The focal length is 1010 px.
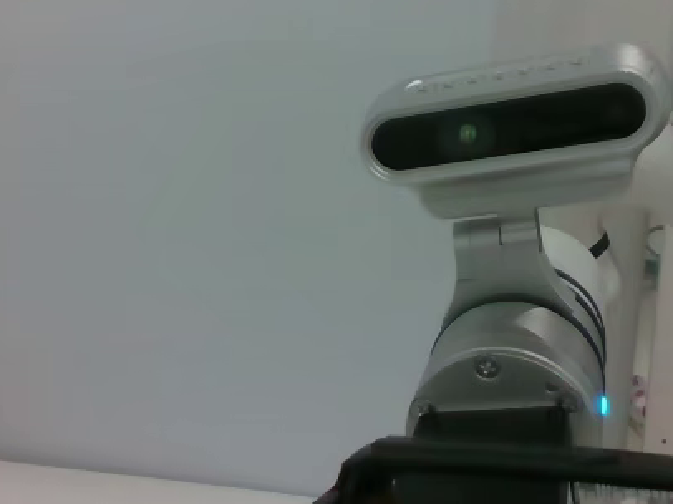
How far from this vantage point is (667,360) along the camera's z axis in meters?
1.723

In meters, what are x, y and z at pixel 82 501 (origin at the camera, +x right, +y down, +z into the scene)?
(-0.176, 0.173, 0.712)

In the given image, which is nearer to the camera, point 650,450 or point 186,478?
point 186,478

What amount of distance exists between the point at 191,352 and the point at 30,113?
0.219 meters

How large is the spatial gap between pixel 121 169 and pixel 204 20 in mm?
128

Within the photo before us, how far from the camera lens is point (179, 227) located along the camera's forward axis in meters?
0.756

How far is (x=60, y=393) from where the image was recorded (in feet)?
2.564

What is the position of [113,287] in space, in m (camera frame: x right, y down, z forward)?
(-0.169, 0.027, 0.768)

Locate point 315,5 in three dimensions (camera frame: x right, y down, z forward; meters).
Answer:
(-0.015, -0.179, 0.726)

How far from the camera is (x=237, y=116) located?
2.434ft

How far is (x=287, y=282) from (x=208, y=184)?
0.094 metres

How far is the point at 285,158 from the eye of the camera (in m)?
0.739

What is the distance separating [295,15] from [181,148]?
13.0cm

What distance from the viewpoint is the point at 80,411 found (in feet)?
2.560

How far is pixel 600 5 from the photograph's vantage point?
160.3cm

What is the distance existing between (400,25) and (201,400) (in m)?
0.315

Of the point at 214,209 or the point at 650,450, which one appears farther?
the point at 650,450

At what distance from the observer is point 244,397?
2.496 feet

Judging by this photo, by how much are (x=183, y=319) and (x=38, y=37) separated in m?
0.240

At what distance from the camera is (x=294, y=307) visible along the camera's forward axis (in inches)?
29.49
